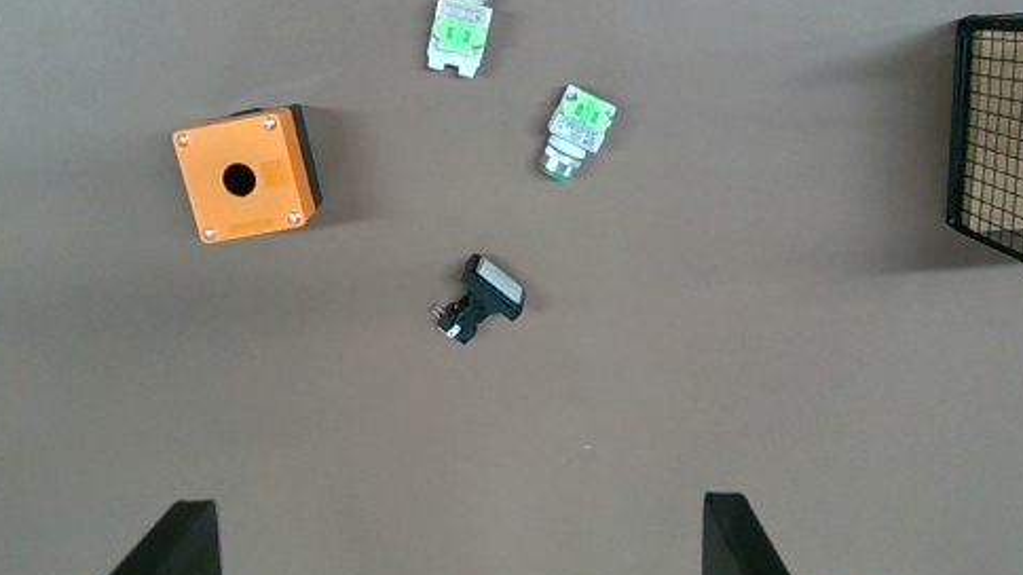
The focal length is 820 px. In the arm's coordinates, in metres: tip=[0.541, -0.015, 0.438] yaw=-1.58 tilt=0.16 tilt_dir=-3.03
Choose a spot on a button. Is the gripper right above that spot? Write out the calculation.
Button: pixel (461, 30)
Where the gripper would land: (491, 141)
Offset right in the picture ≈ -0.018 m
Offset up in the picture ≈ 0.081 m
Picture right, in the arm's axes = (cos(yaw), sin(yaw)) = (cos(-1.58), sin(-1.58)) = (-0.009, -1.000)
Picture up, in the arm's axes = (-sin(yaw), cos(yaw)) = (1.000, -0.009)
Move = offset right * picture right + offset up * picture up = -0.018 * (-0.009, -1.000) + 0.081 * (1.000, -0.009) = (0.081, 0.017) m
Target = tip + move = (0.541, -0.015) + (0.081, 0.017) = (0.622, 0.002) m
Length of the move = sqrt(0.081^2 + 0.017^2) = 0.083 m
Lined up (within 0.02 m)? 0.083 >= 0.02, so no
